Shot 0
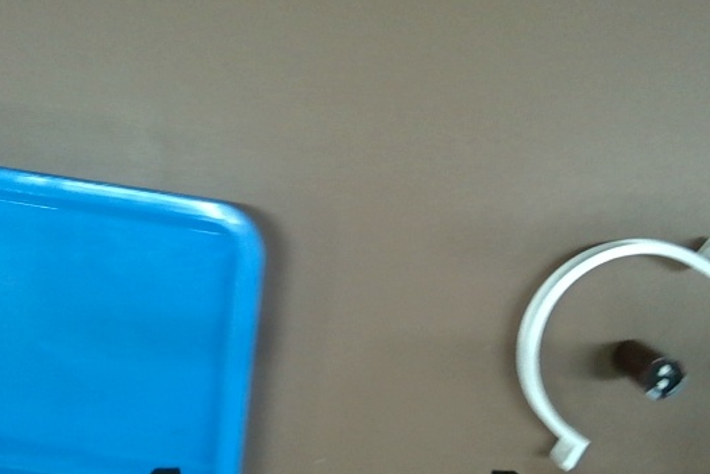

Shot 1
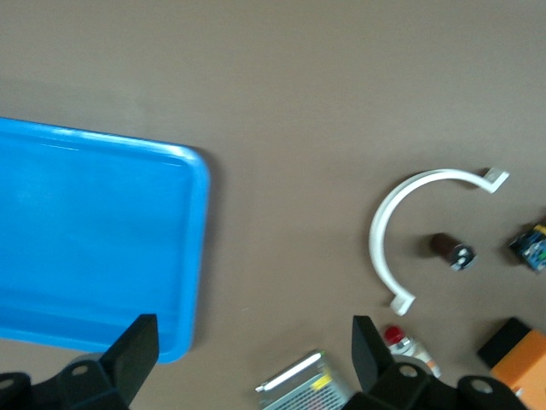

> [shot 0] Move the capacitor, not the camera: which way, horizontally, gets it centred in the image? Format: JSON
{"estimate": "left"}
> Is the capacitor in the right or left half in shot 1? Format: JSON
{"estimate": "right"}
